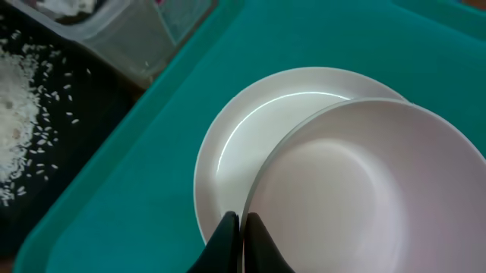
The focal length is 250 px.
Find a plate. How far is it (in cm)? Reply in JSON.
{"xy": [298, 91], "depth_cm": 20.9}
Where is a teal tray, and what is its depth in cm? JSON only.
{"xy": [117, 227], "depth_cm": 20.5}
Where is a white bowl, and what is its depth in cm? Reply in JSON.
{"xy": [367, 197], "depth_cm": 13.6}
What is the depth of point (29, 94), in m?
0.250
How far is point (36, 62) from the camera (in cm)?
26.1
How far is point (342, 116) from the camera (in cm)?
11.5
